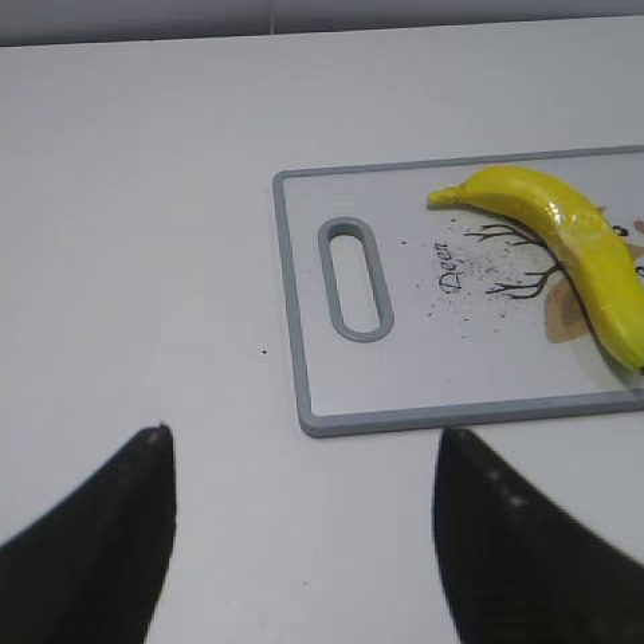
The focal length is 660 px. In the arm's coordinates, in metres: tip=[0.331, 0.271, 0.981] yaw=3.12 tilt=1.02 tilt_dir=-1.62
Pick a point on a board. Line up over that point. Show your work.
Board: at (315, 389)
Spot straight below the gripper: below the picture
Gap right in the picture ≈ 0.019 m
Gap up in the picture ≈ 0.151 m
Picture right, in the arm's axes = (cos(yaw), sin(yaw)) = (cos(3.12), sin(3.12)) = (-1.000, 0.022)
Picture up, in the arm's axes = (-sin(yaw), cos(yaw)) = (-0.022, -1.000)
Move = gap right * picture right + gap up * picture up = 0.019 * (-1.000, 0.022) + 0.151 * (-0.022, -1.000) = (-0.022, -0.151) m
Target = tip + move = (0.331, 0.271) + (-0.022, -0.151) = (0.309, 0.120) m
Length of the move = sqrt((-0.022)^2 + (-0.151)^2) = 0.153 m
Already lined up (within 0.02 m)? 0.153 >= 0.02, so no
